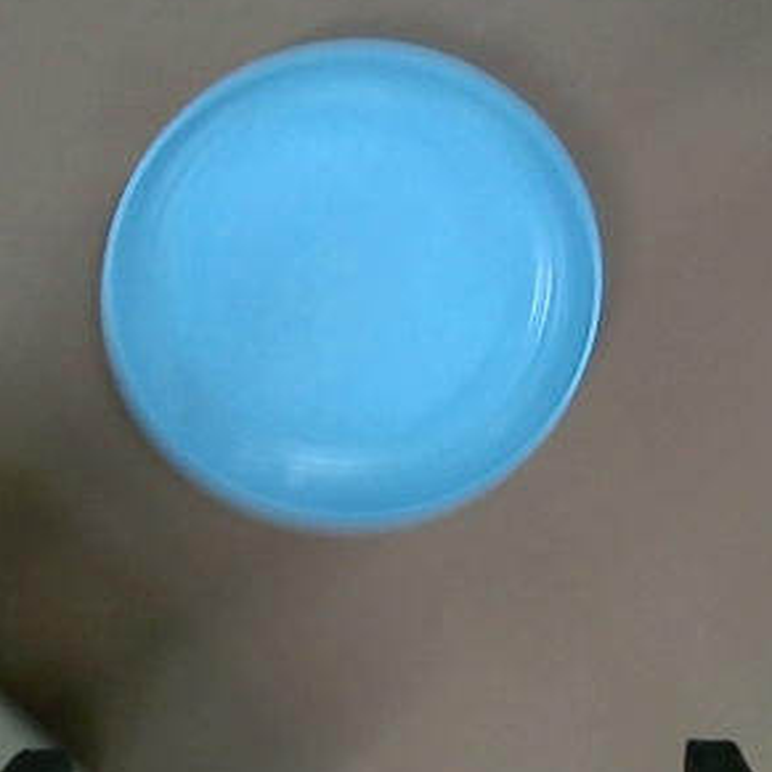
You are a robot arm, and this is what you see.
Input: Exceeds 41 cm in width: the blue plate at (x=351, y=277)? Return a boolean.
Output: false
